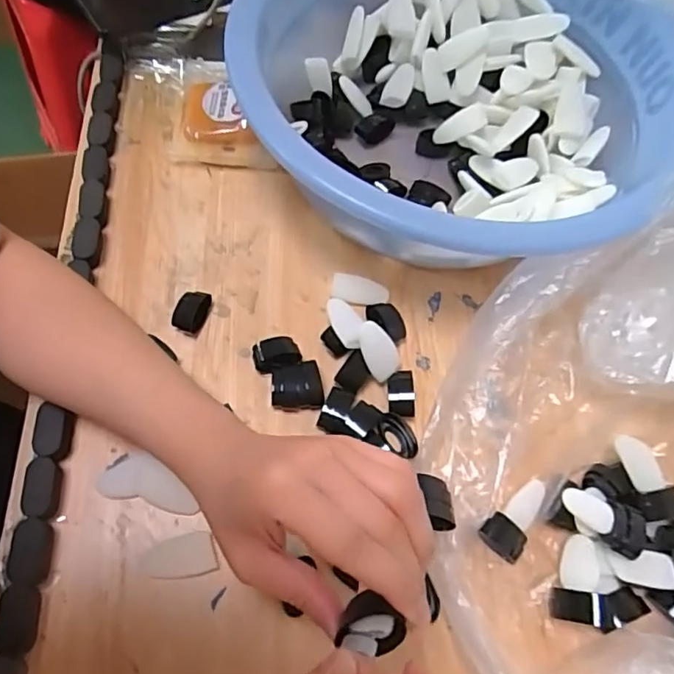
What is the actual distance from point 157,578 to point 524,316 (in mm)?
279

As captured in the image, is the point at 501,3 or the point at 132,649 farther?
the point at 501,3

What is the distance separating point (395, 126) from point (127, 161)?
0.813ft

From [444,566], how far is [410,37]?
1.455 feet

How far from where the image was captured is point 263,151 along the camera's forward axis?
46.2 centimetres

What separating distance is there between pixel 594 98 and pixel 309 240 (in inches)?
10.88

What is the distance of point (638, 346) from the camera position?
1.312 feet

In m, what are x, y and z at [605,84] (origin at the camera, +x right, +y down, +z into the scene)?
(0.225, -0.215, 0.501)

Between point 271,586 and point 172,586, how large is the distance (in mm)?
110

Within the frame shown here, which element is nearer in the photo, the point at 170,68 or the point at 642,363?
the point at 642,363

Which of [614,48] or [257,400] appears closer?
[257,400]

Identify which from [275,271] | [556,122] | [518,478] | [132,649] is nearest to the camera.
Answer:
[132,649]

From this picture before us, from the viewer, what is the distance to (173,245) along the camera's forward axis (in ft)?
1.419

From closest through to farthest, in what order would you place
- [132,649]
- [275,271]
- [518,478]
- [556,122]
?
[132,649], [518,478], [275,271], [556,122]

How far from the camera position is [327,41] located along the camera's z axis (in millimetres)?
552

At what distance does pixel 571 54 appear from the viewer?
508 mm

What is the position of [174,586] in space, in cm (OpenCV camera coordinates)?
(-10.1, 15.3, 31.9)

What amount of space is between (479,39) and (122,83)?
1.065 feet

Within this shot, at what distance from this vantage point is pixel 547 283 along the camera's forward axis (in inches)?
14.13

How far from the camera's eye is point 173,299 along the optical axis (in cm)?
41.0

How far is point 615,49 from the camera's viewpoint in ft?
1.633

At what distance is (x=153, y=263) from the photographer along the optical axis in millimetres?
419

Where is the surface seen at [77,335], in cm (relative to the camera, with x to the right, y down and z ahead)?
(-15.7, -0.1, 31.1)
